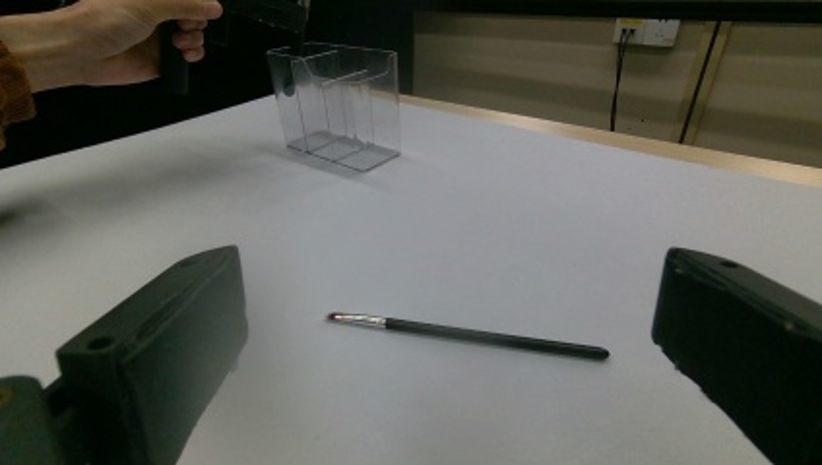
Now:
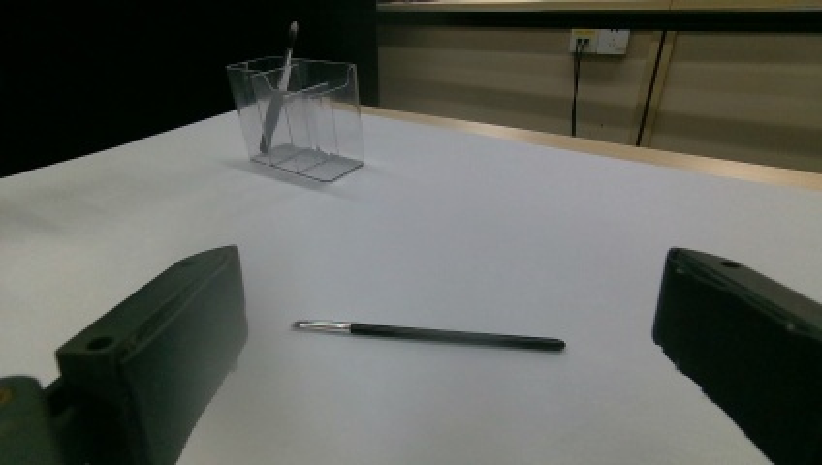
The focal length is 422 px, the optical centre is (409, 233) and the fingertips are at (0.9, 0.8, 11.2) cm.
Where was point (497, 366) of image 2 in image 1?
[535, 372]
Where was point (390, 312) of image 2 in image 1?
[422, 309]
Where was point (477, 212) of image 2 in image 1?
[515, 208]
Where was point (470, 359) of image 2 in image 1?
[506, 362]
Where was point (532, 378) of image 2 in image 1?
[572, 387]
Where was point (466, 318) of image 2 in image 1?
[502, 319]
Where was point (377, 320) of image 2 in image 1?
[412, 316]
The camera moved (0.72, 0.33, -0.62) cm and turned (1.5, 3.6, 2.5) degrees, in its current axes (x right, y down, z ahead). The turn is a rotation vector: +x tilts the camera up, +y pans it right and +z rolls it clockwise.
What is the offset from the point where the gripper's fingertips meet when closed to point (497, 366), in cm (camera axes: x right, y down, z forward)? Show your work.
Match in image 1: (535, 372)
Lens distortion: small
With the camera's turn undone = (535, 372) rotated by (-1.5, -3.6, -2.5) degrees = (514, 377)
Parallax in x = 514 − 497 = 17 px
Pixels from centre = 514 − 409 = 105 px
Depth = (focal length × move right − pixels from centre × move ahead) / parallax = (422 × 0.72 − 105 × (-0.62)) / 17 = (303.84 − (-65.1)) / 17 = 368.94 / 17 = 21.7 cm
Right of the camera = (x − centre x) × depth / focal length = (497 − 409) × 21.7 / 422 = 4.5 cm
Down from the camera = (y − centre y) × depth / focal length = (366 − 233) × 21.7 / 422 = 6.8 cm
From the fingertips = (right, down, depth) − fingertips = (4.5, 6.8, 21.7) − (0.9, 0.8, 11.2) = (3.6, 6.0, 10.5) cm
Would closing now pinch that exact spot? no
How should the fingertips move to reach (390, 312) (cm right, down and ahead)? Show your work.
Match in image 1: (422, 309)
Lens distortion: small
With the camera's turn undone = (422, 309) rotated by (-1.5, -3.6, -2.5) degrees = (399, 320)
Parallax in x = 399 − 390 = 9 px, too small to triangulate
Estimated depth ≈ 25.3 cm
Right of the camera = (x − centre x) × depth / focal length = (390 − 409) × 25.3 / 422 = -1.1 cm
Down from the camera = (y − centre y) × depth / focal length = (312 − 233) × 25.3 / 422 = 4.7 cm
From the fingertips = (right, down, depth) − fingertips = (-1.1, 4.7, 25.3) − (0.9, 0.8, 11.2) = (-2.0, 3.9, 14.1) cm
Would closing now pinch that exact spot? no
